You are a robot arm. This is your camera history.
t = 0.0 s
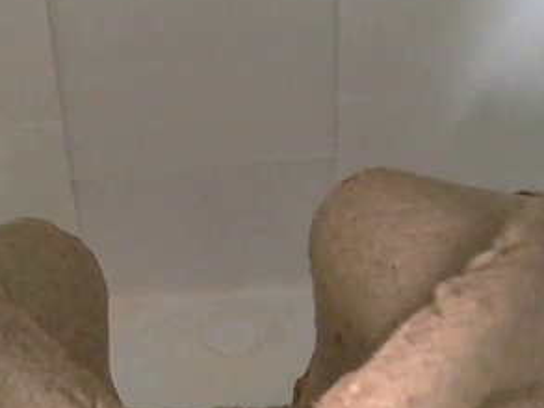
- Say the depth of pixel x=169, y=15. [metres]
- 0.176 m
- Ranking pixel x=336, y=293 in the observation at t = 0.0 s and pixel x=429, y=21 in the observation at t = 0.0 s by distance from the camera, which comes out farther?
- Pixel x=429, y=21 in the observation at t = 0.0 s
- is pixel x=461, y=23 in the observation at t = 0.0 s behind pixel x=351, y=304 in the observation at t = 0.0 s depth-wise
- Yes
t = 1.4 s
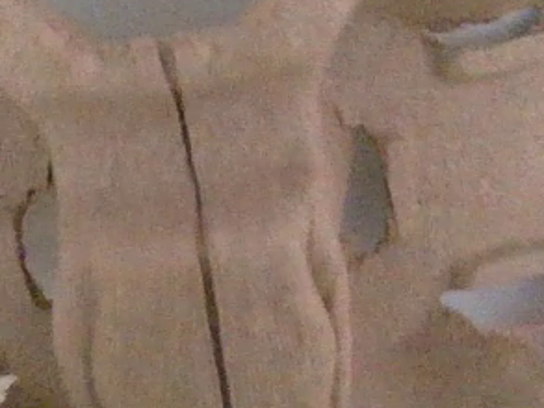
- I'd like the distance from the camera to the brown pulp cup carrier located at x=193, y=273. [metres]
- 0.075 m
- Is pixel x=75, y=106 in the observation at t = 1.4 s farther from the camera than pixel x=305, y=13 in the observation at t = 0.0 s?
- No
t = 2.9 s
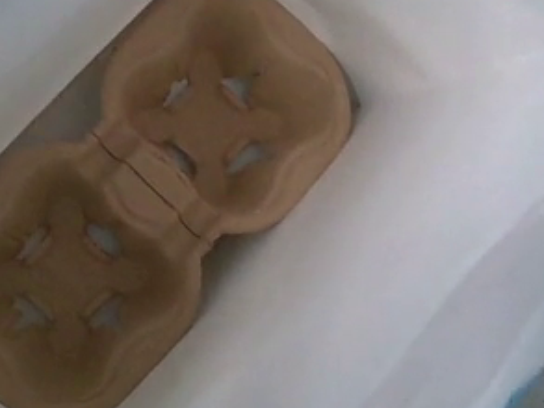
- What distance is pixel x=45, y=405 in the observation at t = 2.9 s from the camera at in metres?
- 0.313 m
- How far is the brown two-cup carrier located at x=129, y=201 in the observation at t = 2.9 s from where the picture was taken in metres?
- 0.326 m
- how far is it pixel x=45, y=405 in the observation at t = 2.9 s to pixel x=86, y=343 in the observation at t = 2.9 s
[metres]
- 0.034 m
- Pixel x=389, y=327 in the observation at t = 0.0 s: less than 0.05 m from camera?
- No
